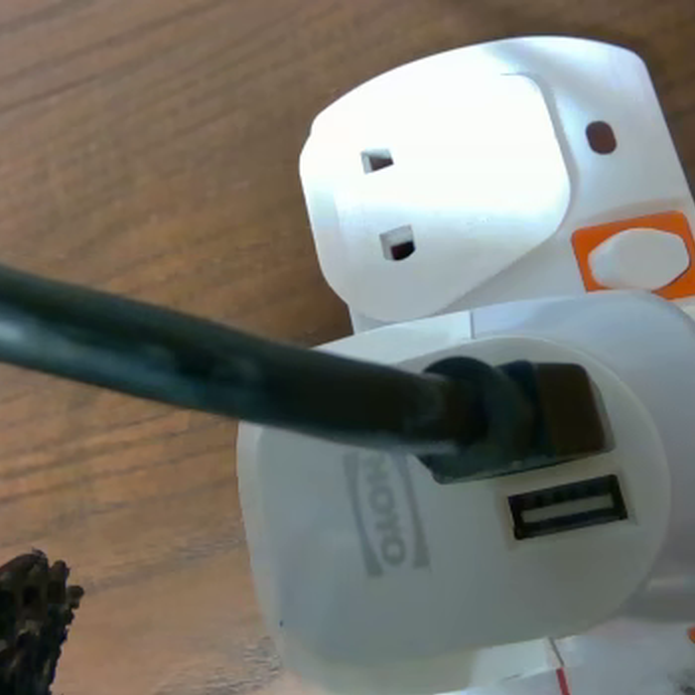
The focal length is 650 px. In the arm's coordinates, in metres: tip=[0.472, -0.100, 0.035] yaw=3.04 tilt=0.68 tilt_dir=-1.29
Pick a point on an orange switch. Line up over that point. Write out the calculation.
Orange switch: pixel (640, 261)
Spot straight below the gripper: (358, 590)
Gap right in the image ≈ 0.045 m
Gap up in the image ≈ 0.054 m
Image right, in the arm's axes = (cos(yaw), sin(yaw)) = (cos(3.04), sin(3.04)) = (-0.995, 0.101)
Image up, in the arm's axes = (-sin(yaw), cos(yaw)) = (-0.101, -0.995)
Move = gap right · image right + gap up · image up = 0.045 · (-0.995, 0.101) + 0.054 · (-0.101, -0.995) = (-0.050, -0.049) m
Goal = tip + move = (0.472, -0.100) + (-0.050, -0.049) = (0.422, -0.149) m
Distance to move = √((-0.050)² + (-0.049)²) = 0.070 m
Lined up before moving (within 0.02 m)? 0.070 ≥ 0.02, so no
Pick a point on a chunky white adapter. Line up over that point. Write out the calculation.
Chunky white adapter: pixel (487, 497)
Spot straight below the gripper: (358, 590)
Gap right in the image ≈ 0.021 m
Gap up in the image ≈ 0.014 m
Image right, in the arm's axes = (cos(yaw), sin(yaw)) = (cos(3.04), sin(3.04)) = (-0.995, 0.101)
Image up, in the arm's axes = (-sin(yaw), cos(yaw)) = (-0.101, -0.995)
Move = gap right · image right + gap up · image up = 0.021 · (-0.995, 0.101) + 0.014 · (-0.101, -0.995) = (-0.022, -0.012) m
Goal = tip + move = (0.472, -0.100) + (-0.022, -0.012) = (0.450, -0.112) m
Distance to move = √((-0.022)² + (-0.012)²) = 0.025 m
Lined up before moving (within 0.02 m)? 0.025 ≥ 0.02, so no
